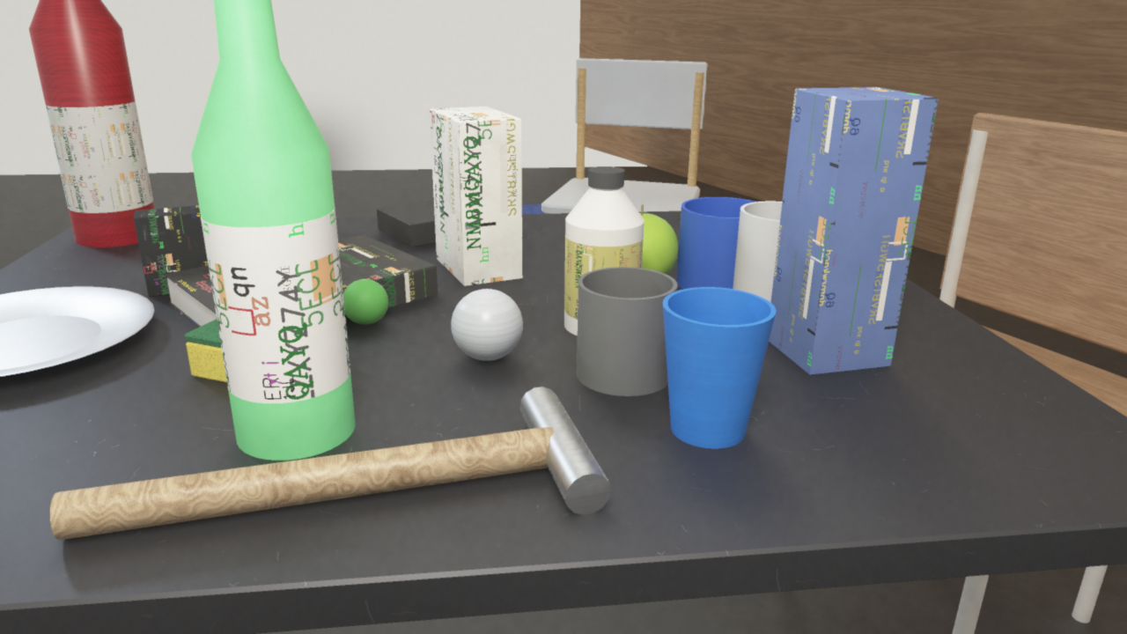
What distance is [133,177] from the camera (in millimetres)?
914

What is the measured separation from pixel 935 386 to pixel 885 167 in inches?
6.75

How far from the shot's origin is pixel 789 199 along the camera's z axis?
0.635m

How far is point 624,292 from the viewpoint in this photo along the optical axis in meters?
0.636

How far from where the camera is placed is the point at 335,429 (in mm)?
517

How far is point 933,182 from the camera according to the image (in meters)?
3.519

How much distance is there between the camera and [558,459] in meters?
0.469

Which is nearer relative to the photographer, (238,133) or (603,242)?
(238,133)

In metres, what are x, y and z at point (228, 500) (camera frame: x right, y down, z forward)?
(-0.182, 0.100, 0.438)

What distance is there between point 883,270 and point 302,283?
1.369ft

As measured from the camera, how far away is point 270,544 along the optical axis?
42.8cm

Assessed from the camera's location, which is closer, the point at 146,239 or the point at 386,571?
the point at 386,571

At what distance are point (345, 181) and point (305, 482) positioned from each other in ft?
14.955

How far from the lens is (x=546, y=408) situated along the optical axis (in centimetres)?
51.7

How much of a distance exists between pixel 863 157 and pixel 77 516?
20.97 inches

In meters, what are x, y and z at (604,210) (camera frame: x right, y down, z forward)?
(0.033, -0.087, 0.656)

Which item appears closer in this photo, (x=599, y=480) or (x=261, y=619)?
(x=261, y=619)
